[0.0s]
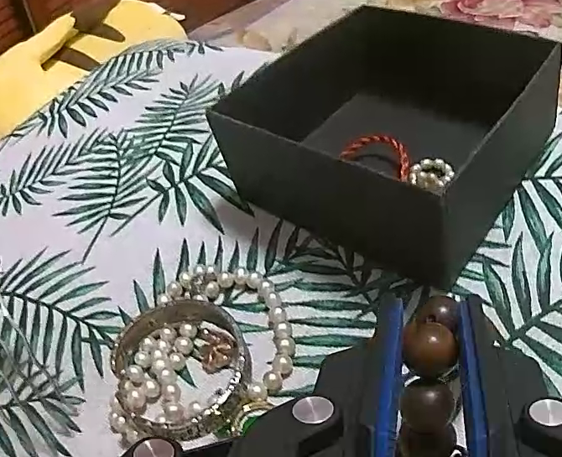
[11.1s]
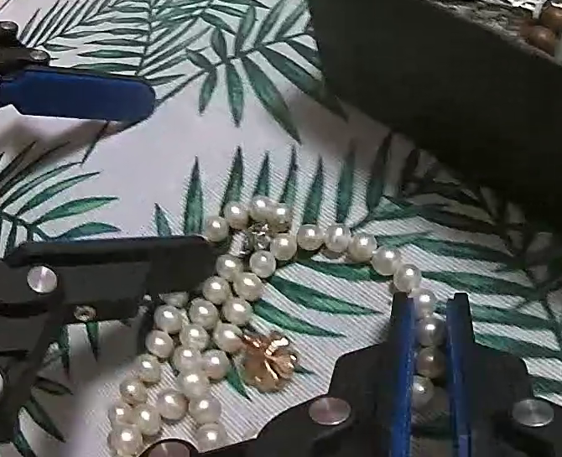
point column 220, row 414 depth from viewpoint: 129 mm
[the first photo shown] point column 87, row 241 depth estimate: 293 mm
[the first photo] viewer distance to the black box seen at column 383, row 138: 271 mm
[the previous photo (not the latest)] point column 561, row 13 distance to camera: 940 mm
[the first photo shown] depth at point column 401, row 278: 217 mm
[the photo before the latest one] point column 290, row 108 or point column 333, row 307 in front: point column 333, row 307
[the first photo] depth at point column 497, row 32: 236 mm
